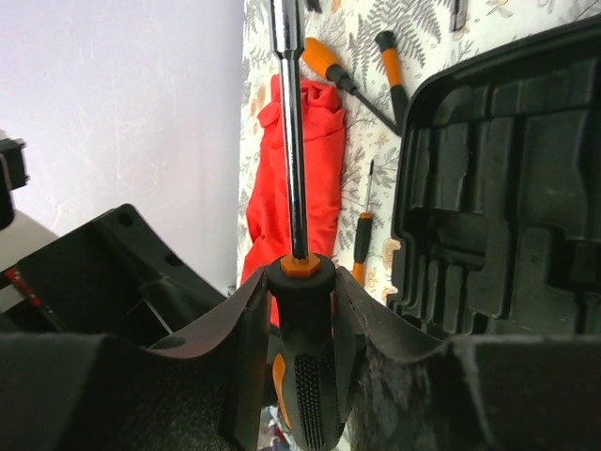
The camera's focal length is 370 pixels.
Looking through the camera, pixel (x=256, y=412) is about 9 cm away.
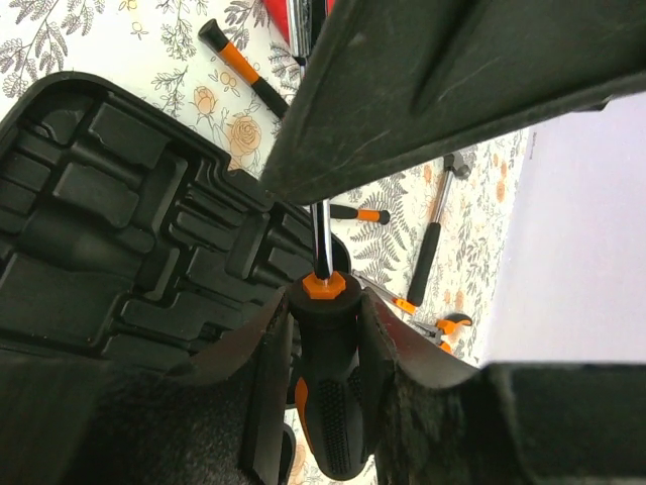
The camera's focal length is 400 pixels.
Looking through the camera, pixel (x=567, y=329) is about 58 cm away.
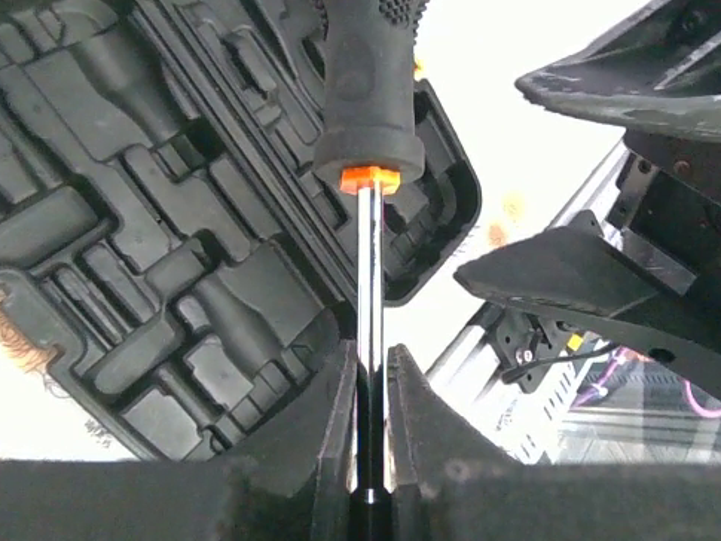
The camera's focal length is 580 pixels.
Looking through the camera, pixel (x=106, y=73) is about 30 cm away.
